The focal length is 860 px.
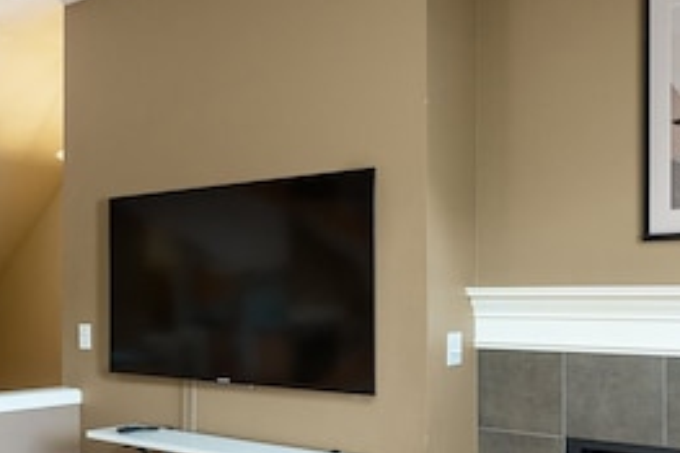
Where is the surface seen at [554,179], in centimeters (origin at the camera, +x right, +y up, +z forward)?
(72, 15, 324)

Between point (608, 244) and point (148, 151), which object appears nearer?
point (608, 244)

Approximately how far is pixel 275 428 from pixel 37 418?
1136 mm

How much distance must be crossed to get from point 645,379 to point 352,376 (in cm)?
95

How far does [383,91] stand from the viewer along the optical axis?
3.10 metres

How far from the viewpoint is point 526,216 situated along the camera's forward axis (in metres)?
3.28

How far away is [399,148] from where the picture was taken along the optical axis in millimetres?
3049

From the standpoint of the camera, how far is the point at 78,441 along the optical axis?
3766 mm

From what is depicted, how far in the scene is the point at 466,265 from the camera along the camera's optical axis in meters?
3.27

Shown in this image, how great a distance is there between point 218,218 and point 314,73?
0.65 metres

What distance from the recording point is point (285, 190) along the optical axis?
3227 millimetres

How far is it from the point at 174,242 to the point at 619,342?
168cm

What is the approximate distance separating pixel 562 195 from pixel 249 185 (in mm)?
1105

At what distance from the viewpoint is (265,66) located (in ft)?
11.1

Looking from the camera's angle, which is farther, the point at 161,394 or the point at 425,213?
the point at 161,394

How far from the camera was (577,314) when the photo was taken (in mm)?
3147

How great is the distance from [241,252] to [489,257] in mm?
913

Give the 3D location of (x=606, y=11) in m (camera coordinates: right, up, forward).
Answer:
(0.86, 0.70, 3.21)

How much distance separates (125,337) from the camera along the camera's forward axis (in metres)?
3.61

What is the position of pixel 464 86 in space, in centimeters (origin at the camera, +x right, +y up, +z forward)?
(42, 49, 330)

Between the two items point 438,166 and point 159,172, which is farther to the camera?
point 159,172
